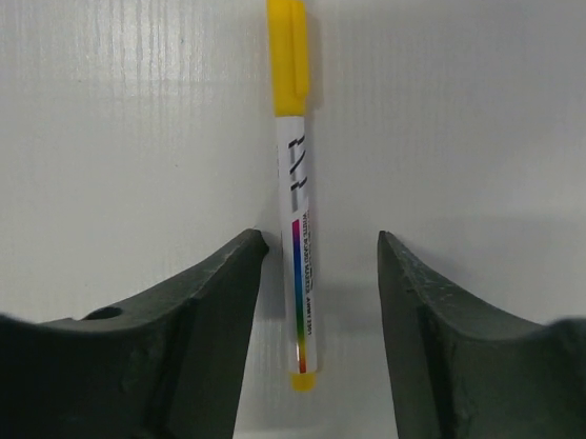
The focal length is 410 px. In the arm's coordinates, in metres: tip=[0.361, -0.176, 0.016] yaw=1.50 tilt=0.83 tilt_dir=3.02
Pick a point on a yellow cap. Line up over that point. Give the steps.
Yellow cap: pixel (286, 15)
Going straight down, the gripper lands at: (338, 241)
Error right in the image ≈ -0.018 m
Error up in the image ≈ 0.079 m
Image right, in the arm's axes = (cos(yaw), sin(yaw)) = (cos(1.50), sin(1.50)) = (0.071, 0.997)
Image up, in the arm's axes = (-sin(yaw), cos(yaw)) = (-0.997, 0.071)
Move = error right × image right + error up × image up = -0.018 × (0.071, 0.997) + 0.079 × (-0.997, 0.071) = (-0.080, -0.012) m
New position = tip + move = (0.361, -0.176) + (-0.080, -0.012) = (0.281, -0.188) m
Length of the move = √((-0.080)² + (-0.012)²) = 0.081 m
Lined up before moving (within 0.02 m)? 0.081 ≥ 0.02, so no
